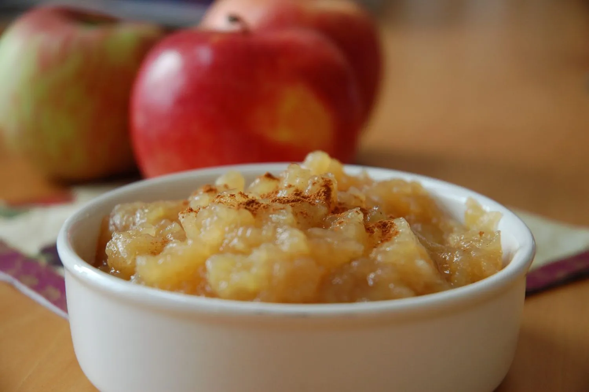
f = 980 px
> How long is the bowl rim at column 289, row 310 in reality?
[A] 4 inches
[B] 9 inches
A
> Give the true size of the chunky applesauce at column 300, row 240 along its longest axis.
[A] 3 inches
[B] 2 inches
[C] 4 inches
C
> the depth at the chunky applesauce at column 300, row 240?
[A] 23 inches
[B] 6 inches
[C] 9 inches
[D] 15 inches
C
